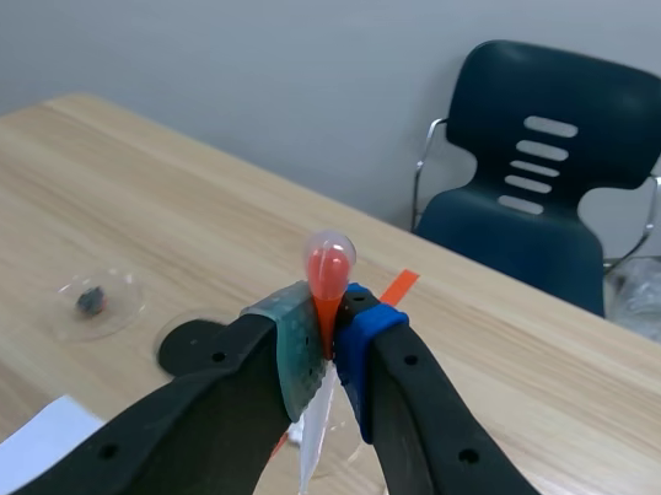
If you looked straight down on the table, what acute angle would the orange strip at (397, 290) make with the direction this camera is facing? 33°
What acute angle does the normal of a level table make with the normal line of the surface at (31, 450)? 1°
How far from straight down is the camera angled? 49°
